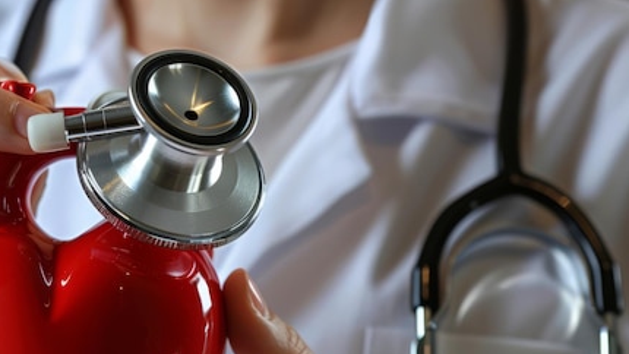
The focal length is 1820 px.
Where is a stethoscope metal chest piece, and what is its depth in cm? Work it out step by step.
Position in the image: (168, 152)
Endpoints: (34, 117), (262, 182)
Size in pixels = sqrt((262 - 34)^2 + (182 - 117)^2) = 237 px
Physical size: about 6.4 cm
Distance from the camera = focal length * physical size / size in pixels = 1820 * 6.4 / 237 = 49.1 cm
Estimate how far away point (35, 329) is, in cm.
49.8
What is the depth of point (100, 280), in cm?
49.6
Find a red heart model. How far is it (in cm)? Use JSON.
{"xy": [63, 347], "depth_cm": 49.5}
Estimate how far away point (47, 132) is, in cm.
49.5
